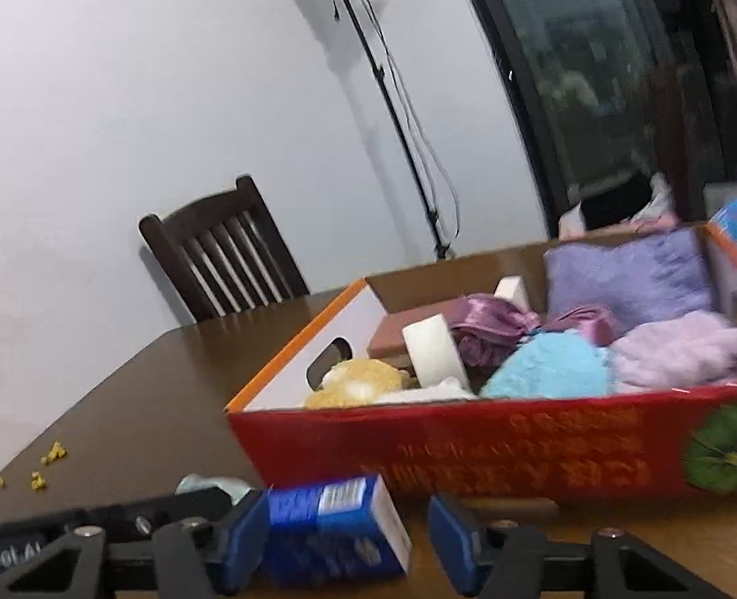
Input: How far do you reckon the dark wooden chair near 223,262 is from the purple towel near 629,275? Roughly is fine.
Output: ~878 mm
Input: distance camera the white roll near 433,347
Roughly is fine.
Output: ~309 mm
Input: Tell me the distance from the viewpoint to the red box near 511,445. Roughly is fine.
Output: ~202 mm
